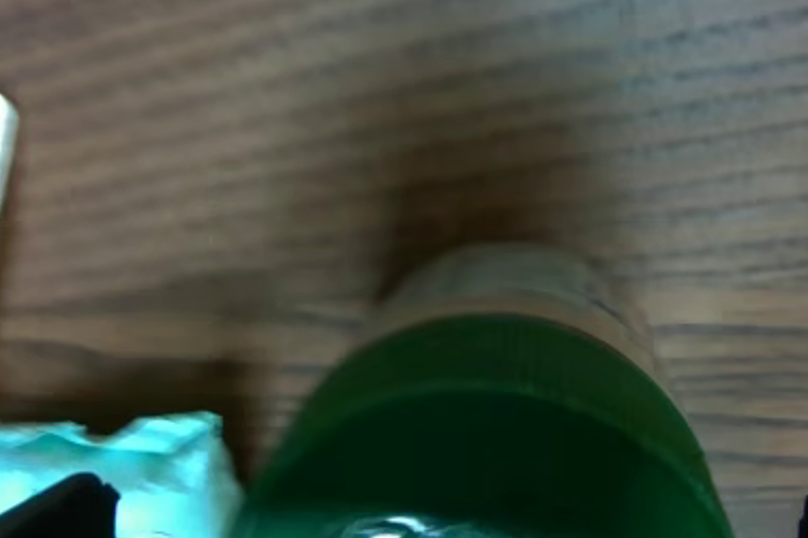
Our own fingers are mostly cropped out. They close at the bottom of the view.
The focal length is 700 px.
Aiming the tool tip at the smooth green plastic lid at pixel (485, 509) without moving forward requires 0.1 centimeters right and 1.6 centimeters up.
